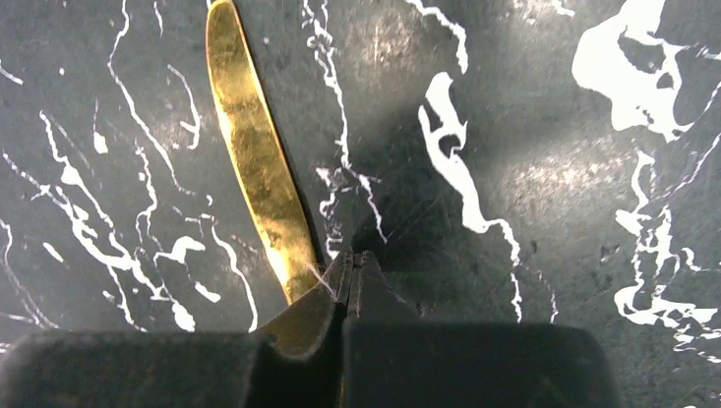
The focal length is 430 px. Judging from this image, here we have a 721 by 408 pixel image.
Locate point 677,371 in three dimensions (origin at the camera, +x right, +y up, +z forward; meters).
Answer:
(0.112, -0.059, 0.144)

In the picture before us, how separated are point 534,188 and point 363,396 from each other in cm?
11.6

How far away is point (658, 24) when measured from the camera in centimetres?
10.8

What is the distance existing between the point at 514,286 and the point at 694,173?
63mm

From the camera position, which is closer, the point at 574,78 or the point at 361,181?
the point at 574,78

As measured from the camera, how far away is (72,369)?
0.03 metres

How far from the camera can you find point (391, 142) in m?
0.14

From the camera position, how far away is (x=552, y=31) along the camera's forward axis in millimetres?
114

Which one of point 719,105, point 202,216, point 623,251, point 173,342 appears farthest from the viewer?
point 202,216

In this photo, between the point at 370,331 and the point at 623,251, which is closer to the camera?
the point at 370,331

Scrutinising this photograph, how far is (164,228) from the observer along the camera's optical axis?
0.17 meters

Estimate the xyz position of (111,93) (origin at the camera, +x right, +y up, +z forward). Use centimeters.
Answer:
(-8.5, 3.8, 14.8)

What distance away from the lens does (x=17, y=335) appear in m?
0.21

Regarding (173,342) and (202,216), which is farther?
(202,216)

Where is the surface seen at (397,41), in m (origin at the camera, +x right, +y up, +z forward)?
(0.011, 0.047, 0.123)

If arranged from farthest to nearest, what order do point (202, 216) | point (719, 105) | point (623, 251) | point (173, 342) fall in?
point (202, 216)
point (623, 251)
point (719, 105)
point (173, 342)

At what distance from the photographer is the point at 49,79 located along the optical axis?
0.496 feet

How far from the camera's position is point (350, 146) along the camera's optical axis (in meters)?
0.14

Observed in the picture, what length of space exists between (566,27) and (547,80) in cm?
1.4

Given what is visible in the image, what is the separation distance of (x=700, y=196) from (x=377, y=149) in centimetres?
9.8

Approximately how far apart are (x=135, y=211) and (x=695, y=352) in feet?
0.68

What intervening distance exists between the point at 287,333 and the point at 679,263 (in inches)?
4.95

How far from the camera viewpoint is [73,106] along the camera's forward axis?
0.503 feet
